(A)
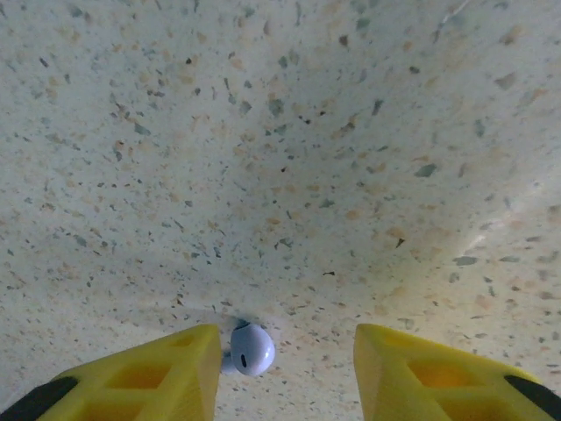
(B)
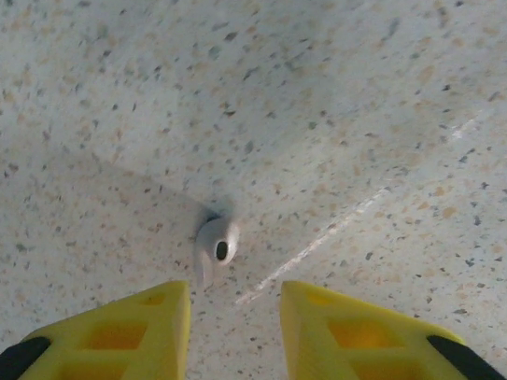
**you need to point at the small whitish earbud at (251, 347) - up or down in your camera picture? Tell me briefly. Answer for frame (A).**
Down.

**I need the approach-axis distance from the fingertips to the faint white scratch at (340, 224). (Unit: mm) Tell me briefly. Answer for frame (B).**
Estimated 35 mm.

